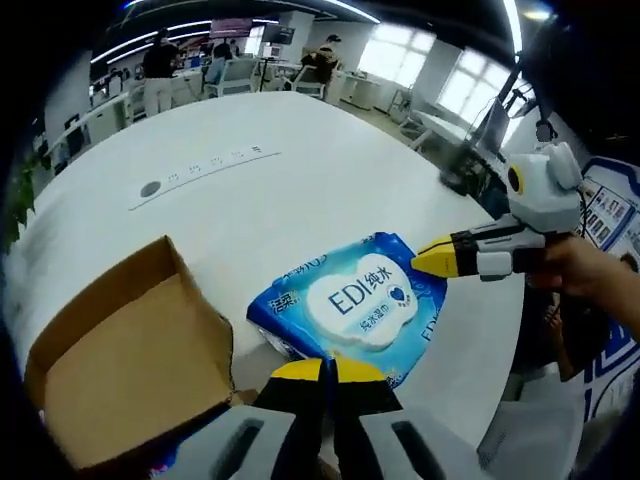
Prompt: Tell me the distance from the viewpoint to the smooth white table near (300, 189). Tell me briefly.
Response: The smooth white table near (300, 189) sits about 30.7 cm away.

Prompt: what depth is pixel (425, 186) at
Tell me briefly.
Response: Maybe 43.7 cm.

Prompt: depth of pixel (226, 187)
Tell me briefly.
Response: Maybe 27.4 cm.

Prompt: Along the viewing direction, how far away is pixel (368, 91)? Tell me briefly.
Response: Maybe 302.7 cm.

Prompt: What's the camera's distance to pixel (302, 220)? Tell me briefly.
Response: I'd say 27.1 cm.

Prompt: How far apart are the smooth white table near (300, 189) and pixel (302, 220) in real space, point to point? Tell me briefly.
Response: Roughly 6.7 cm in a straight line.

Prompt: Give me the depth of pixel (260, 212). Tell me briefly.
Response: Around 26.1 cm.

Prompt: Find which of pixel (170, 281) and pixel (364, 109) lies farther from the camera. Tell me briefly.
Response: Pixel (364, 109) is the farther one.

